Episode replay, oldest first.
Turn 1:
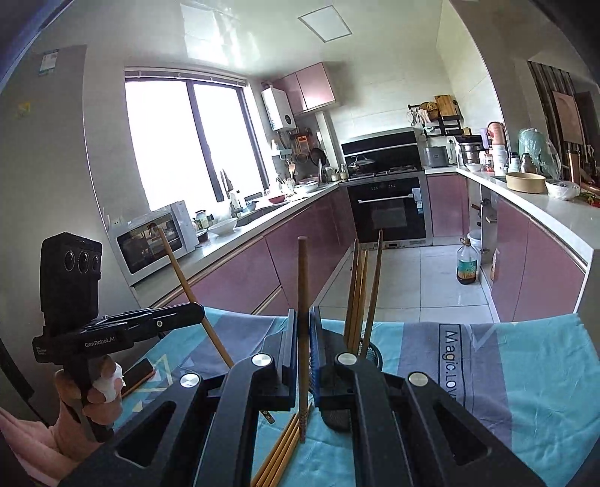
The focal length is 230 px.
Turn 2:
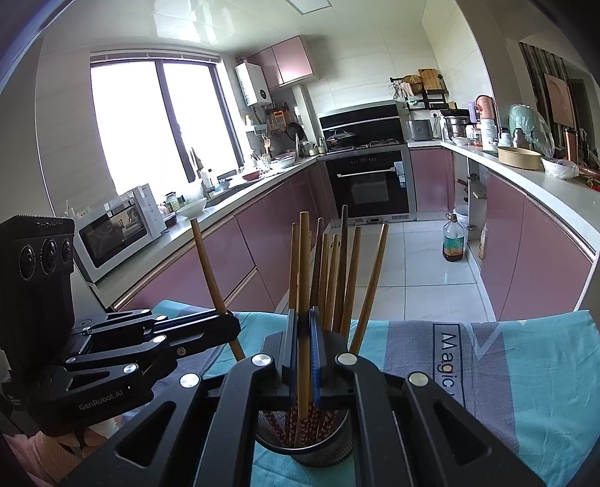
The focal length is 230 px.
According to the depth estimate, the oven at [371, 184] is 1.96 m from the camera.
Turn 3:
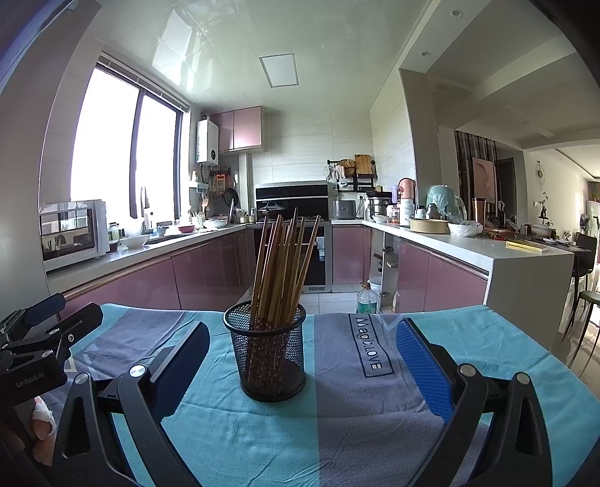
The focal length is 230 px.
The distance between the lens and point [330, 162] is 2.54 m.
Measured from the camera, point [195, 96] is 1.73 m away.
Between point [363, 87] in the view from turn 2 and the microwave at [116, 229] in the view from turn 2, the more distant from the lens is point [363, 87] in the view from turn 2.
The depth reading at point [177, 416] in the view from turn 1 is 0.05 m.
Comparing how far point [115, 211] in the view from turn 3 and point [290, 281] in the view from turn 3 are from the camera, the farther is point [115, 211] in the view from turn 3.
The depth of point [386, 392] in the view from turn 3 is 0.21 m.
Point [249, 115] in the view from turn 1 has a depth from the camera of 1.98 m.
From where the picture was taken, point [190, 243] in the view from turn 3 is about 1.21 m away.
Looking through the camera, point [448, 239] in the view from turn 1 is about 1.89 m away.
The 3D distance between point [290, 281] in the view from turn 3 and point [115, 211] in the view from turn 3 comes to 1.64 m.
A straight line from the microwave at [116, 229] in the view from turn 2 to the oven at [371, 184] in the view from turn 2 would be 1.95 m long.
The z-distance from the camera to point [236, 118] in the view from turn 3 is 2.26 m.
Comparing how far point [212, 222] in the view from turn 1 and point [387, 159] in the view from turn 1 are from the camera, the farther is point [387, 159] in the view from turn 1.
